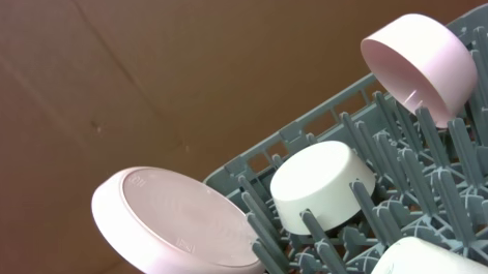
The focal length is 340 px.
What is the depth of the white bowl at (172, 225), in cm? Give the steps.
True size ≈ 16.5 cm
Edge pixels: (97, 190), (262, 272)
Apparent size = √((262 - 97)² + (272 - 190)²) = 184 px
Depth = focal length · true size / apparent size = 340 · 16.5 / 184 = 30.5 cm
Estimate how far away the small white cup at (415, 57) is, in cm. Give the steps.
True size ≈ 10.0 cm
Edge pixels: (384, 26), (463, 105)
Apparent size = √((463 - 384)² + (105 - 26)²) = 112 px
Depth = focal length · true size / apparent size = 340 · 10.0 / 112 = 30.4 cm
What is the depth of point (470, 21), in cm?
47.5
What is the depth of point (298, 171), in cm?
37.1
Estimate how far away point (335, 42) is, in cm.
56.7
